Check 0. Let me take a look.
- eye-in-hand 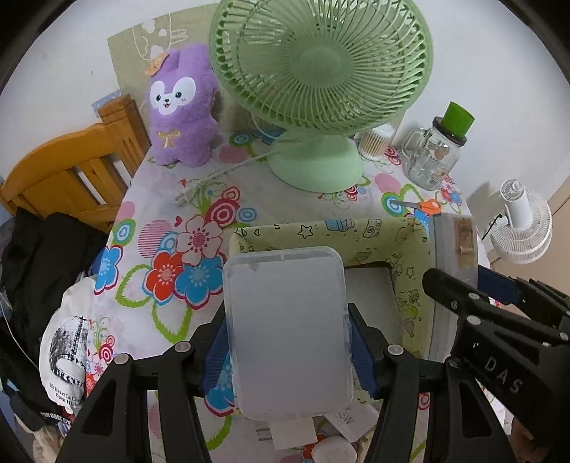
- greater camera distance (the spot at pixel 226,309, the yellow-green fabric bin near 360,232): yellow-green fabric bin near 360,232
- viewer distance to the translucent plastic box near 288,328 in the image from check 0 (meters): 0.091
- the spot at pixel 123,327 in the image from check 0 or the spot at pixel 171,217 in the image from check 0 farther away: spot at pixel 171,217 in the image from check 0
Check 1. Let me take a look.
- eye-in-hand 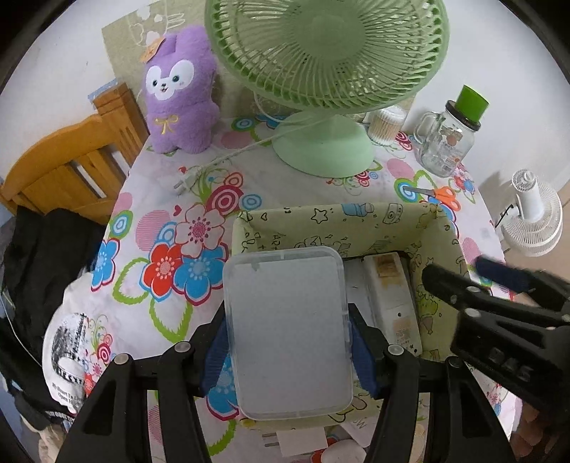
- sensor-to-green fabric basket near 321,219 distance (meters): 0.167
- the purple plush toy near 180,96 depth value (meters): 0.234
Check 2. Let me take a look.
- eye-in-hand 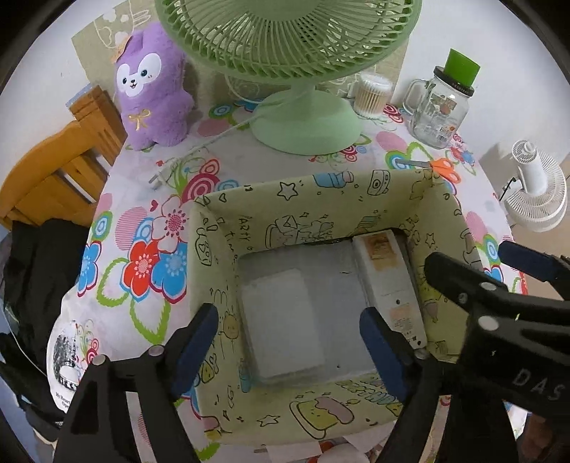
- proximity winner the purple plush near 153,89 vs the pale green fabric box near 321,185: pale green fabric box
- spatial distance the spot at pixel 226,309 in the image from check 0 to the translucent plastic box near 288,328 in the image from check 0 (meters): 0.029
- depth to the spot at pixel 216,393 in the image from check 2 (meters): 0.095
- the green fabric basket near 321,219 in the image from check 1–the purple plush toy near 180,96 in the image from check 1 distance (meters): 0.278
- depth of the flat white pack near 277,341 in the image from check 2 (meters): 0.154
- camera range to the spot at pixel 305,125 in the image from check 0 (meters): 0.220
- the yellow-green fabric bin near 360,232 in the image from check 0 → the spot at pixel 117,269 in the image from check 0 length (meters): 0.329
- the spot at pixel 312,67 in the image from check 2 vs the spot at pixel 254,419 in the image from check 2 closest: spot at pixel 254,419 in the image from check 2
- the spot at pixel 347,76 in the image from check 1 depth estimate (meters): 0.137
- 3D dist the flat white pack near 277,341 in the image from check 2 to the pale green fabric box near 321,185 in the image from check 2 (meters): 0.116
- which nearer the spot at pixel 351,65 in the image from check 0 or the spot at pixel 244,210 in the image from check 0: spot at pixel 351,65 in the image from check 0
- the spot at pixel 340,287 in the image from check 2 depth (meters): 0.201
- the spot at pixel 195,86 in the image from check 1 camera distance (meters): 0.234
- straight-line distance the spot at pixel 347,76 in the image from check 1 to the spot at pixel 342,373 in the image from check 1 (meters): 0.210
